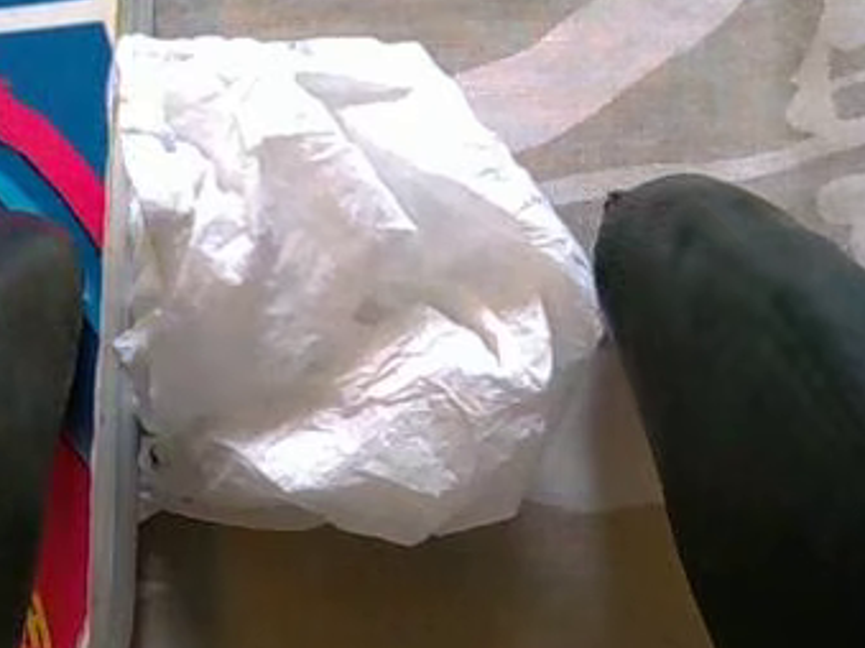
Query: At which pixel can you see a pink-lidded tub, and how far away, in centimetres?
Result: can't see any pink-lidded tub
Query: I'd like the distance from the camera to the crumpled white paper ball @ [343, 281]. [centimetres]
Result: 9.0 cm
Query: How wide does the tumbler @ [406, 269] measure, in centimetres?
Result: not found
